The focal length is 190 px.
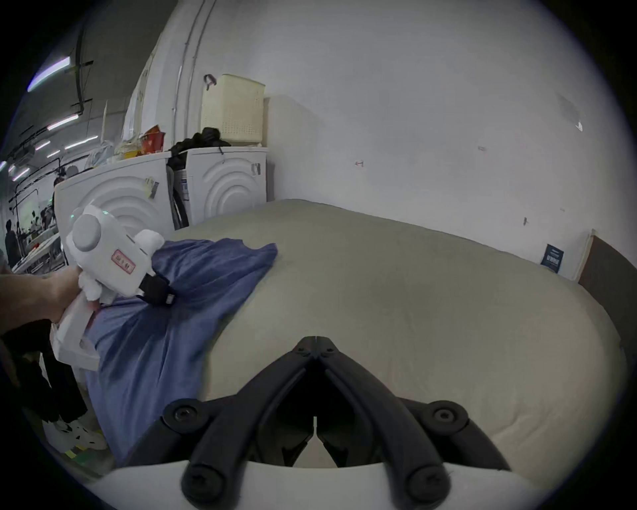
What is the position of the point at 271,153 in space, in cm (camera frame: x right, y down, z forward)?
(-34.0, -74.0, 122.0)

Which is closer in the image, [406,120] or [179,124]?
[406,120]

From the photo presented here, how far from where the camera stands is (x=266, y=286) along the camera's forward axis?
35.5 cm

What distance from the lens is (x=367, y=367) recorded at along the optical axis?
0.207 meters

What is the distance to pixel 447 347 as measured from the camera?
0.222 metres

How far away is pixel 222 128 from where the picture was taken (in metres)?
0.836

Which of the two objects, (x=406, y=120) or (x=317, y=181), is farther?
(x=317, y=181)

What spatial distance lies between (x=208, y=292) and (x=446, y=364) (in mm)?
417

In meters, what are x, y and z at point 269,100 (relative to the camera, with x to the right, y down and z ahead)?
(-0.360, -1.141, 1.050)

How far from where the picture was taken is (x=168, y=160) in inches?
25.15

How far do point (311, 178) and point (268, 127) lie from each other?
54.7 centimetres

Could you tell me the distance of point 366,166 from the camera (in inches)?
37.09

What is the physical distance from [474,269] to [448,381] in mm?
439

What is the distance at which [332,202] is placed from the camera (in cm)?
113.0

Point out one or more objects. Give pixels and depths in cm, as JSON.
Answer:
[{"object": "shirt", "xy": [207, 276], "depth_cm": 36.2}]

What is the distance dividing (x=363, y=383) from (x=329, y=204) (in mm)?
1144

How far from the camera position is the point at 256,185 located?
1112mm

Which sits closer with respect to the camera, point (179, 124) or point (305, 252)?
point (305, 252)
